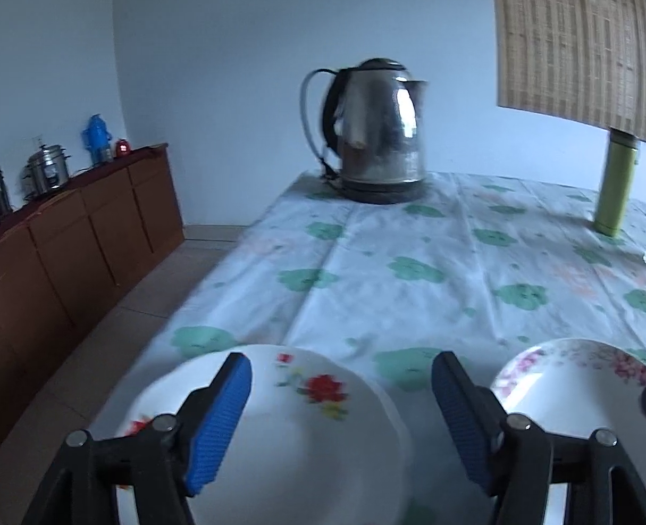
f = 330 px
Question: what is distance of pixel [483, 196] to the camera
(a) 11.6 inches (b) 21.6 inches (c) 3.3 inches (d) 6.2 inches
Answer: (b)

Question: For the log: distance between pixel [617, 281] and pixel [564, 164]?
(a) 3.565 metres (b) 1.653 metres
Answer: (b)

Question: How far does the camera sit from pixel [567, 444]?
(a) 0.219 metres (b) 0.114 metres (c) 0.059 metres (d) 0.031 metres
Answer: (c)

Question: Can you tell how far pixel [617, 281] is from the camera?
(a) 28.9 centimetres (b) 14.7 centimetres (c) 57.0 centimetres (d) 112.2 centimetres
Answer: (a)

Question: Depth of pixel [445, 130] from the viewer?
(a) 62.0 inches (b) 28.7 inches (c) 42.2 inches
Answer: (a)

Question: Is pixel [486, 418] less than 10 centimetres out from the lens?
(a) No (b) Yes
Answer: (b)

